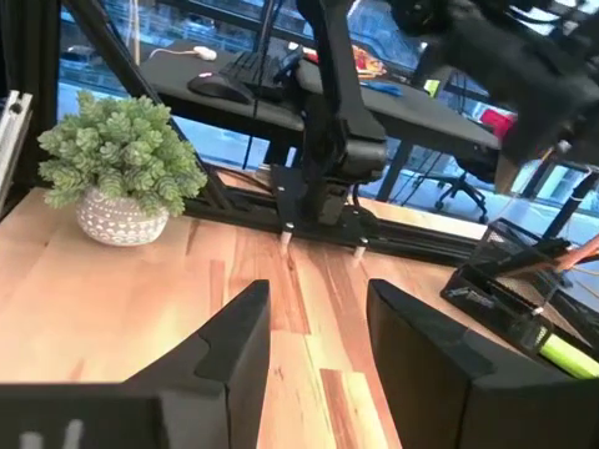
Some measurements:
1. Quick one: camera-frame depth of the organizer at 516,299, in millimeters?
497
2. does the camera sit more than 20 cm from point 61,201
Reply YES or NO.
YES
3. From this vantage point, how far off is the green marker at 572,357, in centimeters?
45.4
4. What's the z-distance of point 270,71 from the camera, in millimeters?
946
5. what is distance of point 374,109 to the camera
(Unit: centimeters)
80.7
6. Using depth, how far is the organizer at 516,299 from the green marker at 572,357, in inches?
3.2
